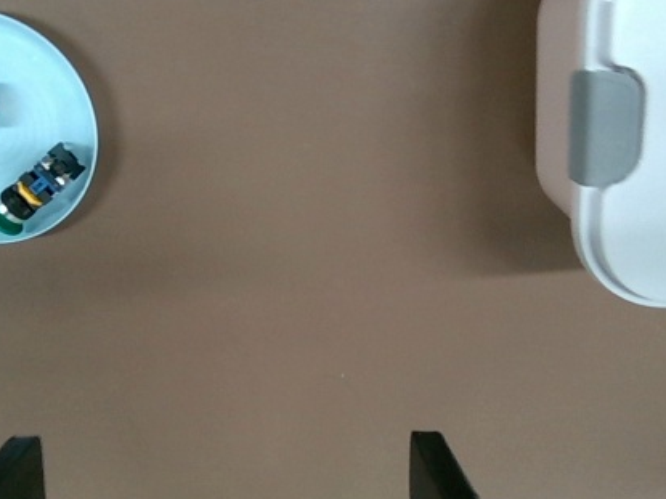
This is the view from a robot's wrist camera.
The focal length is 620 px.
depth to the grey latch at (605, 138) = 0.340 m
